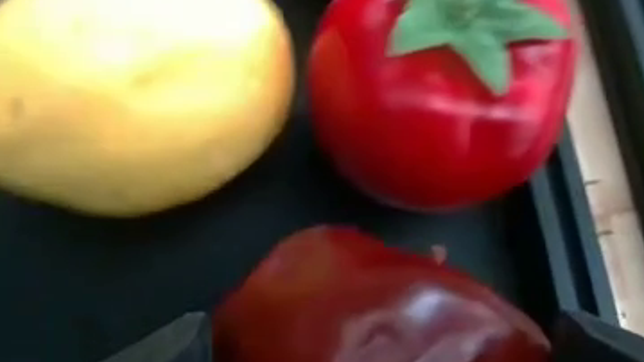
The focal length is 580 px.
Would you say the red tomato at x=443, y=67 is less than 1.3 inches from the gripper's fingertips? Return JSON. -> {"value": false}
